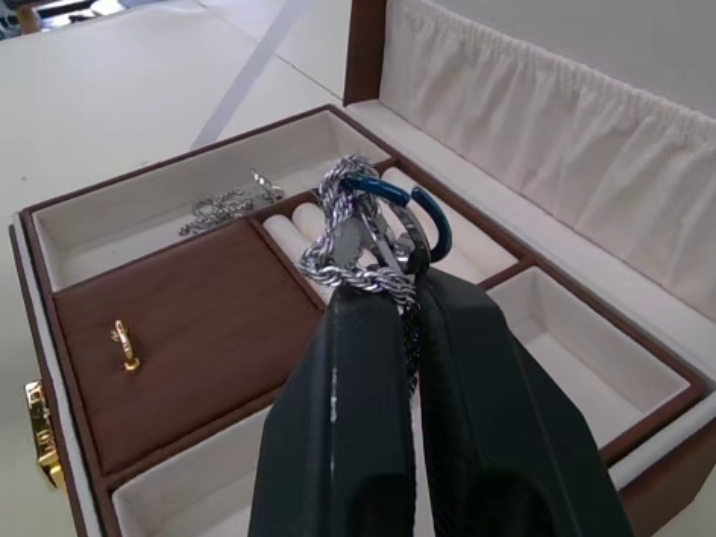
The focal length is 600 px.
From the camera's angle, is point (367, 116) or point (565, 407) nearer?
point (565, 407)

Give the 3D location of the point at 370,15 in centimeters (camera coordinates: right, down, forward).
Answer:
(0.6, -12.3, 28.4)

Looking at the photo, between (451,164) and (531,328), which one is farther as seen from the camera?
(451,164)

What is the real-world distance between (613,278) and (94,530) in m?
0.173

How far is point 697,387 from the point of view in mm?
164

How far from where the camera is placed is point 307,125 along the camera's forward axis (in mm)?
294

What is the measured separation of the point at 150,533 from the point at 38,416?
50 millimetres

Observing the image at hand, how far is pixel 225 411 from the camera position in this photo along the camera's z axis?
169 mm

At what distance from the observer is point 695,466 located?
0.172 metres

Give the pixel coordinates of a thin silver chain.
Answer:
(363, 279)

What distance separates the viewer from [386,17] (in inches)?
11.19

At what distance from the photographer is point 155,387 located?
175 mm

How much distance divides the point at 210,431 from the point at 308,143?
17.4 cm

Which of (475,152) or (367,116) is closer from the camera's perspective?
(475,152)

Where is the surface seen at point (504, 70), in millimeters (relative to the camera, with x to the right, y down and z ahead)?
(57, -77, 229)

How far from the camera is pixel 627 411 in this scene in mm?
191

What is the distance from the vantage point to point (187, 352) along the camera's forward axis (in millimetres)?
183

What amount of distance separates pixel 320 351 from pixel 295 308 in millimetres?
117
